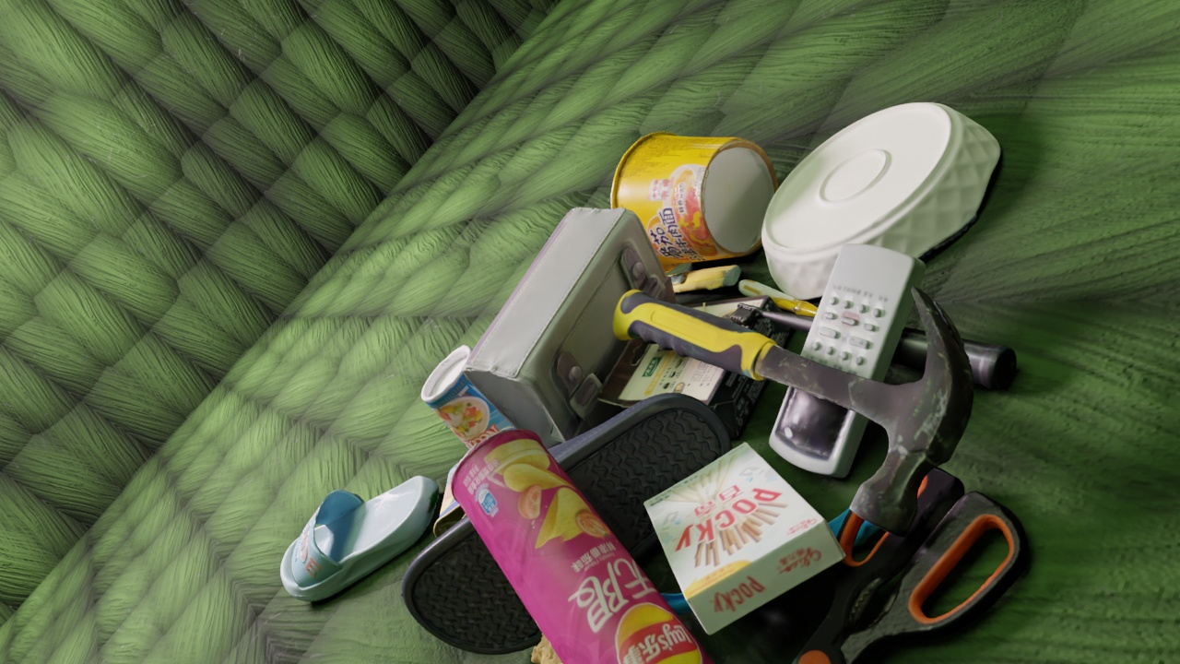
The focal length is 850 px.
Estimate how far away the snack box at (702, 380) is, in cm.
69.1
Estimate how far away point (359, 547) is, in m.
0.89
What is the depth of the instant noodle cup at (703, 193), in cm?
81.9
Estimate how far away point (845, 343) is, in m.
0.53
